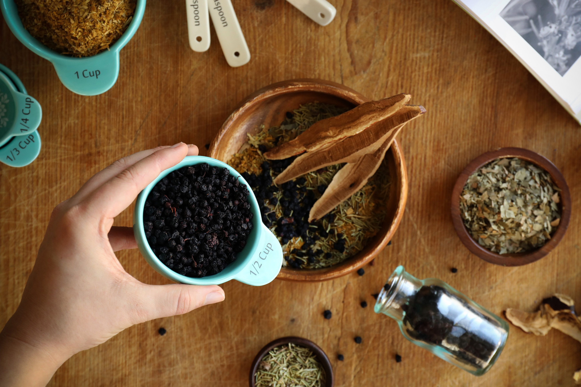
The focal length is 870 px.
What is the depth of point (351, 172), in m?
0.69
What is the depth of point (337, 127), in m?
0.66
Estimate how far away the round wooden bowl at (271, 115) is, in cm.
67.6
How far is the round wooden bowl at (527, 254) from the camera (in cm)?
69.9
